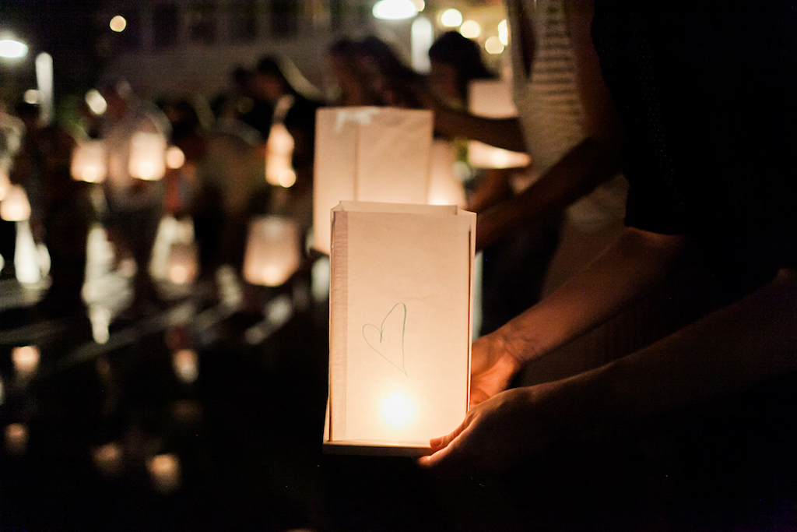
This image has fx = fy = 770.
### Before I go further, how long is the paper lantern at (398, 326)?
The maximum extent of the paper lantern at (398, 326) is roughly 0.260 meters.

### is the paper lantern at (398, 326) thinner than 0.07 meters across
No.

